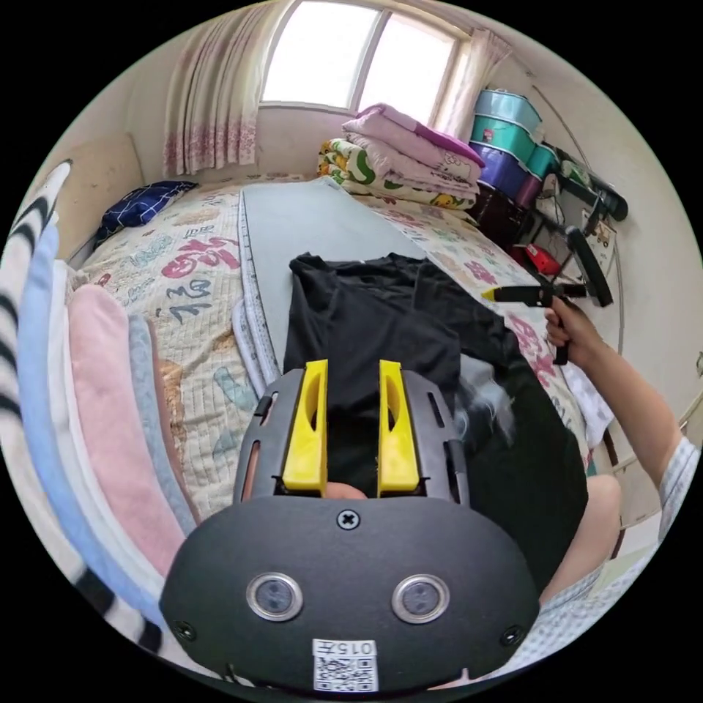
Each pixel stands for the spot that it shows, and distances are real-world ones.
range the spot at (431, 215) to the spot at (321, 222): 34.9 in
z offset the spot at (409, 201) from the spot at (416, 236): 13.2 in
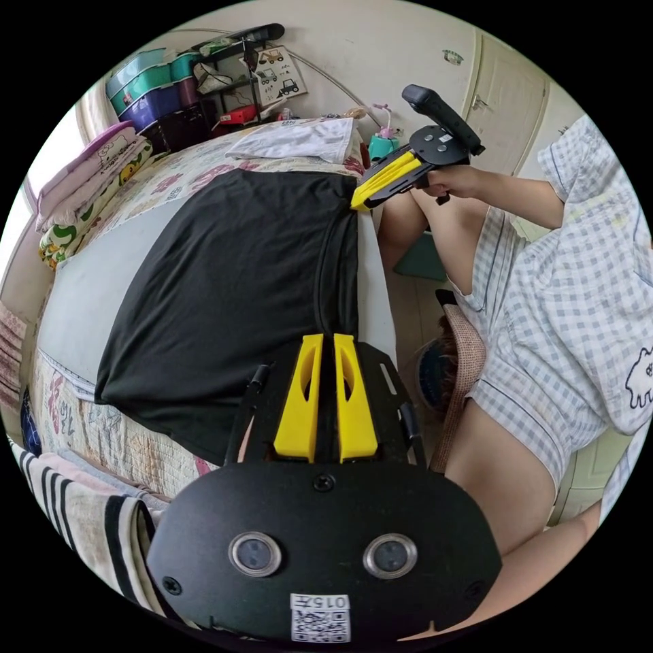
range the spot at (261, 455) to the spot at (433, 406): 27.6 in
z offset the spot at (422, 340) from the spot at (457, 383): 16.3 in
